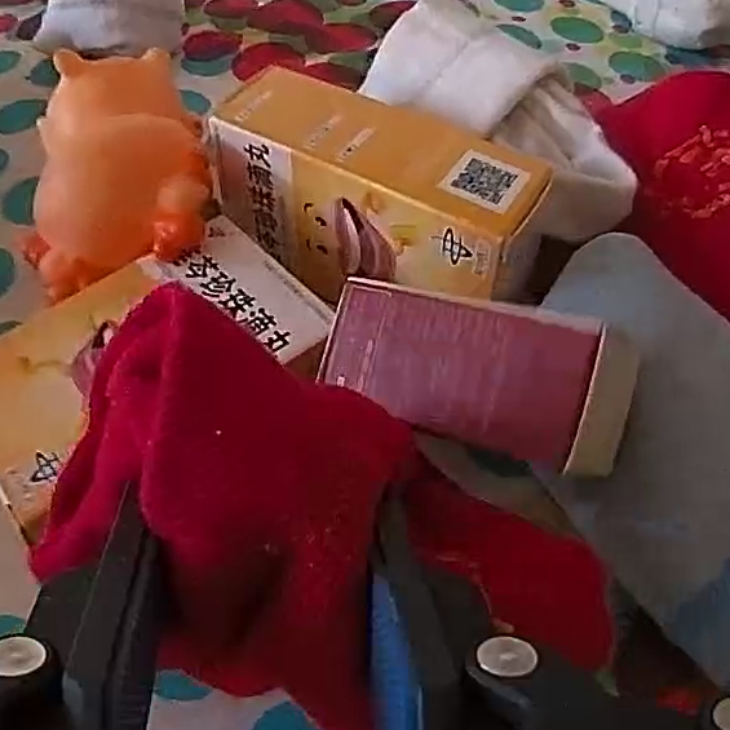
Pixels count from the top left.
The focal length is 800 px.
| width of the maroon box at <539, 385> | 0.027 m |
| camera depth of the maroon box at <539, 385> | 0.138 m |
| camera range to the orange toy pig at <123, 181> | 0.201 m |
